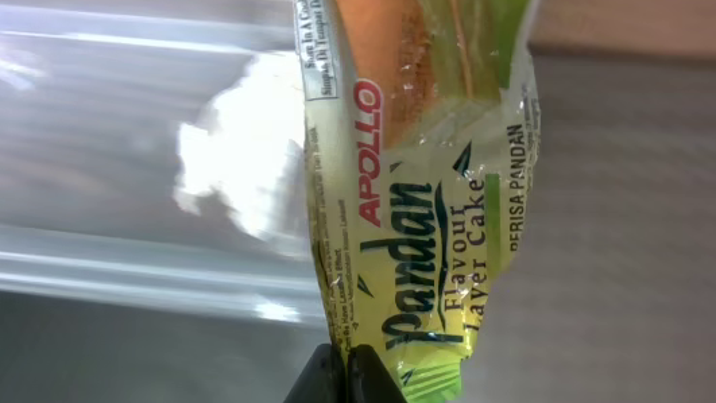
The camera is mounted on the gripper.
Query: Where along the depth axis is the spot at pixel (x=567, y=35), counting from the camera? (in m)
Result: 0.260 m
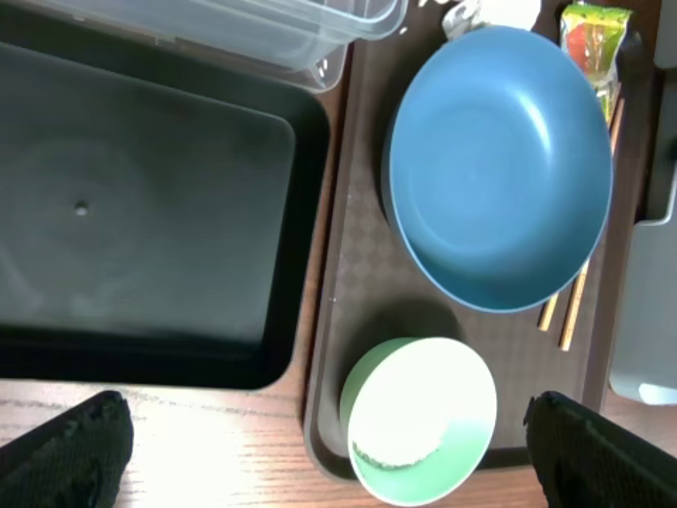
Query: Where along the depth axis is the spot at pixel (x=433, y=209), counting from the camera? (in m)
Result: 0.357 m
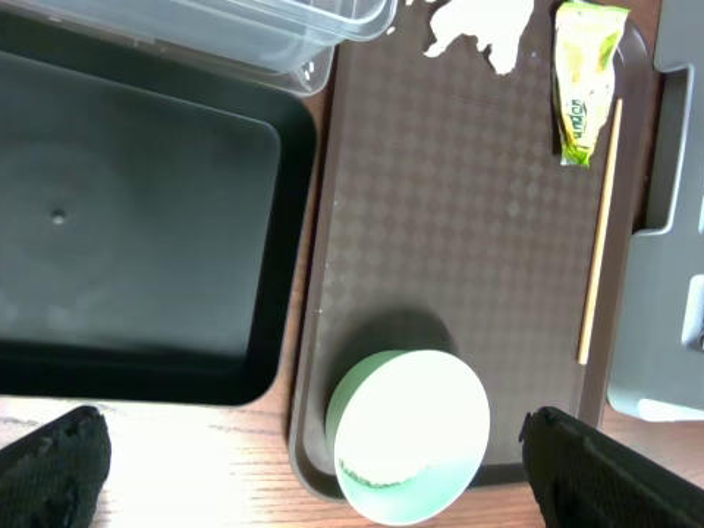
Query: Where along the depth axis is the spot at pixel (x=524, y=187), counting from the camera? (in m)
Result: 0.405 m
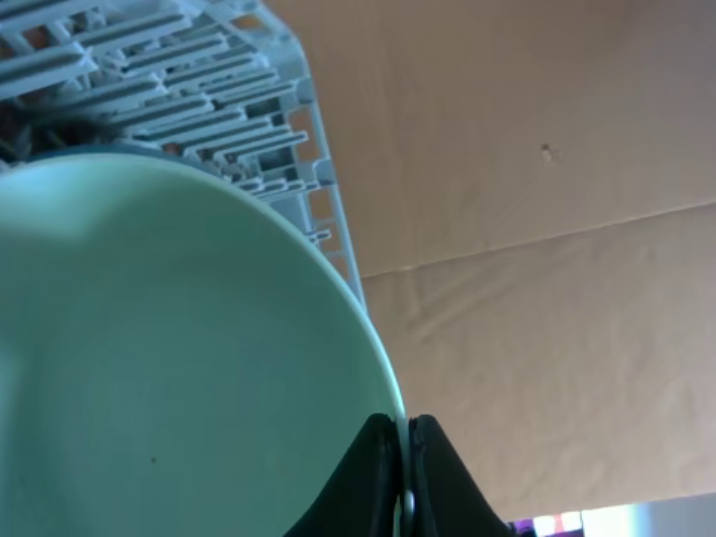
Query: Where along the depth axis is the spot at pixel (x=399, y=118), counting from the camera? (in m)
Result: 0.641 m
